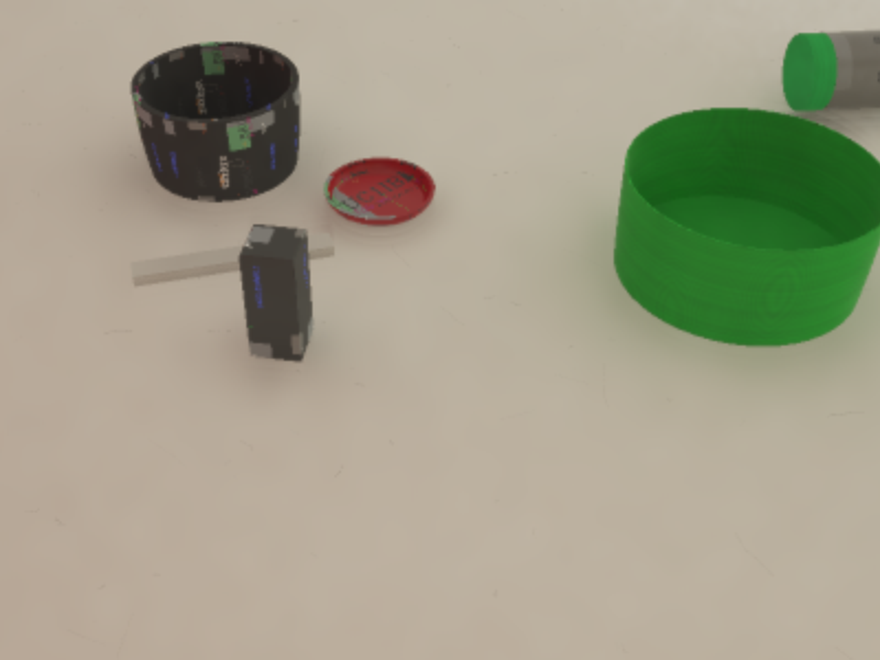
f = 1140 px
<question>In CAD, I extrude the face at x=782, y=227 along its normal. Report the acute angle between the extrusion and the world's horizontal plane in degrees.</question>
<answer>90</answer>
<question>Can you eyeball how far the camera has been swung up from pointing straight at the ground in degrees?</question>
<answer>49</answer>
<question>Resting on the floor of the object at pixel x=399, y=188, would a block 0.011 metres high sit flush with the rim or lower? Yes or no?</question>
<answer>No</answer>
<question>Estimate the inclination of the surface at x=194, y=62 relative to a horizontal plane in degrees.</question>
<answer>89</answer>
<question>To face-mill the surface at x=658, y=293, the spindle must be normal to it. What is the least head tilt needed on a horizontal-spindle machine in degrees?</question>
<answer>2</answer>
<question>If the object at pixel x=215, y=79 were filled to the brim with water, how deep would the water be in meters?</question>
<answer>0.055</answer>
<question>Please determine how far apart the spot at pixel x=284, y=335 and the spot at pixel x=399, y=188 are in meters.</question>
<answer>0.167</answer>
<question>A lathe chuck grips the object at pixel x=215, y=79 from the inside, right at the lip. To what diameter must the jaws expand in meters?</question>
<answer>0.094</answer>
